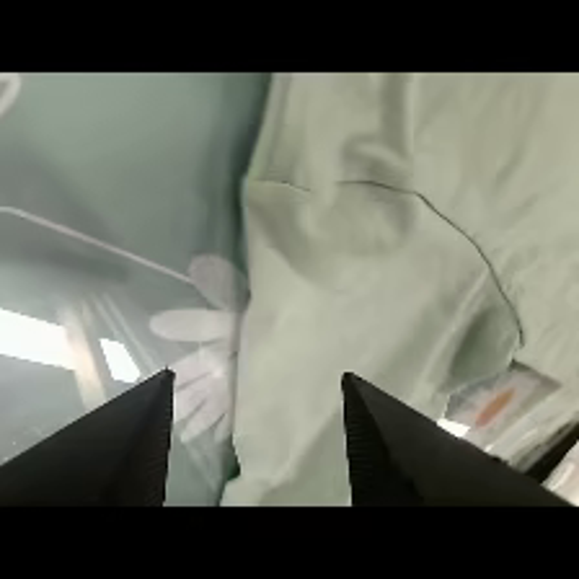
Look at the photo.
Operator: Looking at this photo, would you say the surface at column 564, row 391 is nearer to the camera than the surface at column 184, row 368? Return JSON.
Robot: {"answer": false}
Operator: Work out whether the surface at column 52, row 122 or the surface at column 355, row 308 is the more distant one. Return JSON.
Robot: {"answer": "surface at column 355, row 308"}
Operator: How far does the camera sit from the surface at column 47, row 223? Give it in inches. Return JSON.
Robot: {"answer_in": 5.9}
Operator: How far are the surface at column 435, row 202 and the surface at column 52, row 122 from each other? Give it in inches. Return JSON.
Robot: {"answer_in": 6.5}
Operator: Depth to the surface at column 122, row 347, please. Give it in inches. Return JSON.
Robot: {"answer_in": 7.6}
Operator: I'd like the distance from the camera to the surface at column 435, row 202. Give it in inches. Return JSON.
Robot: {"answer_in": 10.0}
